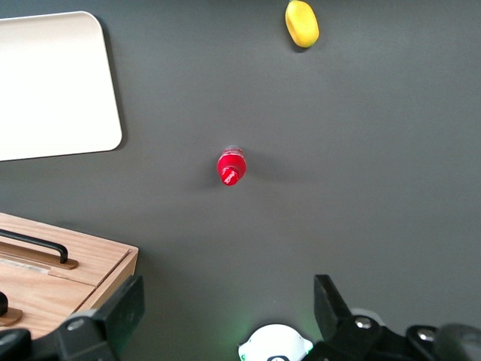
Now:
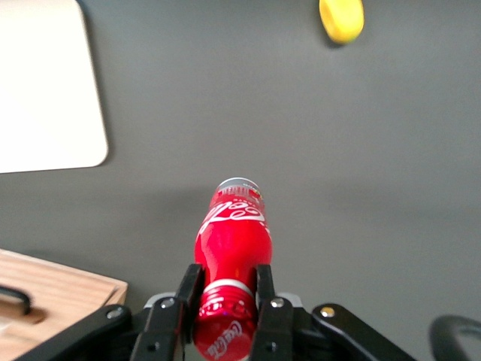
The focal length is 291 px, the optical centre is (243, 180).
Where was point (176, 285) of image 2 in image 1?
[179, 248]
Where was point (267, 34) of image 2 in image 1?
[246, 43]
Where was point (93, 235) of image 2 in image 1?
[111, 207]
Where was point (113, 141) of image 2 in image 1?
[126, 130]
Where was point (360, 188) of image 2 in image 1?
[326, 163]
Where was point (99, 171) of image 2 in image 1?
[114, 154]
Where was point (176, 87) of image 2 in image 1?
[176, 85]
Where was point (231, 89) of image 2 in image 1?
[219, 86]
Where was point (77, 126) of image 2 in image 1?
[98, 118]
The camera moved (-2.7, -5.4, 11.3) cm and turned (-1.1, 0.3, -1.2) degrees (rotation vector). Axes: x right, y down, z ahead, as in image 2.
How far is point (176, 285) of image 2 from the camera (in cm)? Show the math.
In image 1: (179, 248)
Lens distortion: small
Corrected for the turn = (179, 248) rotated by (1.1, -0.3, 1.2) degrees = (176, 241)
Shift in y = 241 - 285 = -44 px
Pixels from centre = 241 - 180 = 61 px
Depth = (focal length · move down - pixels from centre · move ahead) / shift = (291 · (-5.4) - 61 · 11.3) / (-44) = (-1571.4 - 689.3) / (-44) = -2260.7 / (-44) = 51.4 cm
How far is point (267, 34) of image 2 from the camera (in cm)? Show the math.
In image 1: (246, 43)
Lens distortion: small
Corrected for the turn = (246, 43) rotated by (1.1, -0.3, 1.2) degrees = (247, 36)
Shift in x = 247 - 267 = -20 px
Pixels from centre = 247 - 243 = 4 px
Depth = (focal length · move right - pixels from centre · move ahead) / shift = (291 · (-2.7) - 4 · 11.3) / (-20) = (-785.7 - 45.2) / (-20) = -830.9 / (-20) = 41.5 cm
